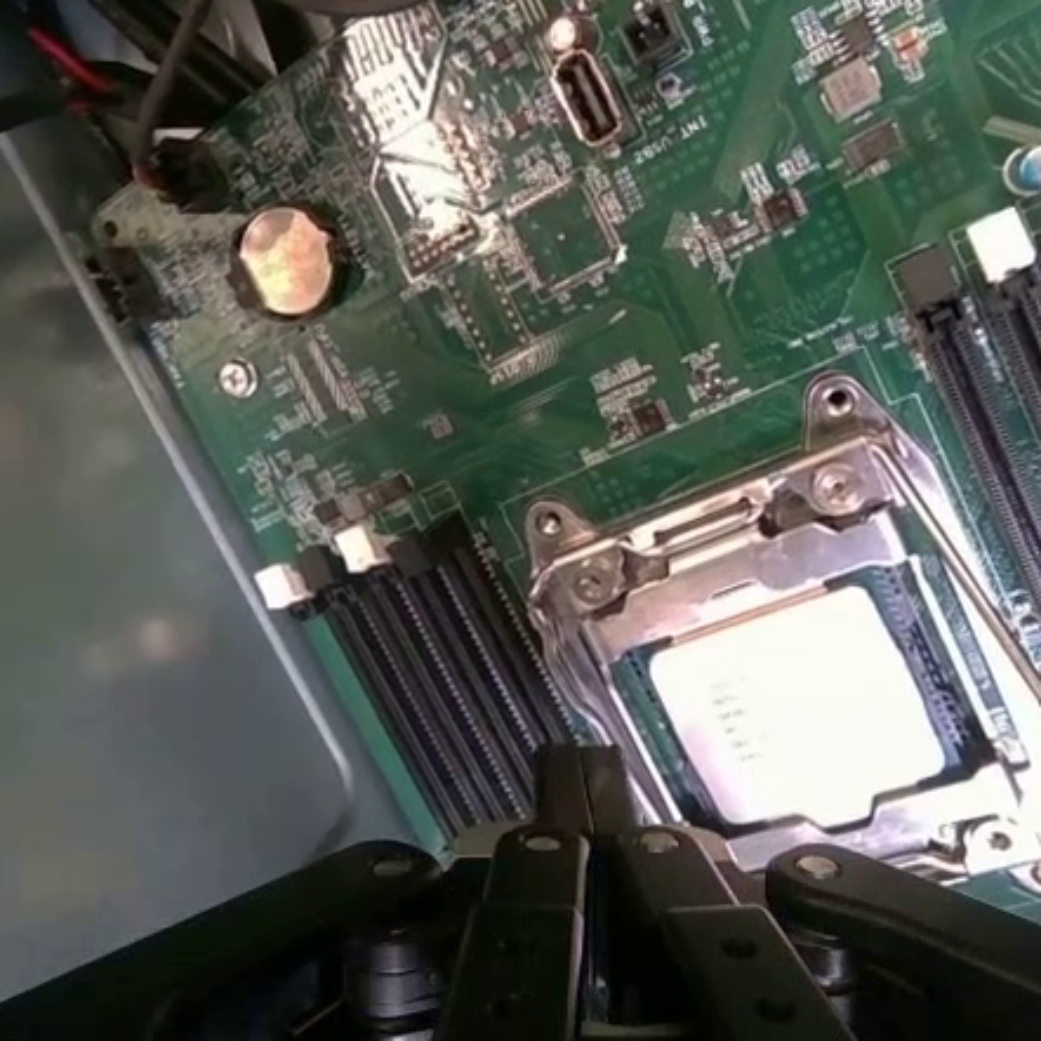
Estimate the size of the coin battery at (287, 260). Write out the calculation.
Real span: about 2.0 cm
Edge pixels: (287, 208), (287, 316)
Span in the image = 316 - 208 = 108 px
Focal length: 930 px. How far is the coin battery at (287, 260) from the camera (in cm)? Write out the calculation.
Depth = focal length * real span / span in the image = 930 * 2.0 / 108 = 17.2 cm
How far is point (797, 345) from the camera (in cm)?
15.5
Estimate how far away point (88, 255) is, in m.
0.19
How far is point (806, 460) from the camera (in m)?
0.15
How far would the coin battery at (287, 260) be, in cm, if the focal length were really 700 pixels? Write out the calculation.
Depth = focal length * real span / span in the image = 700 * 2.0 / 108 = 13.0 cm
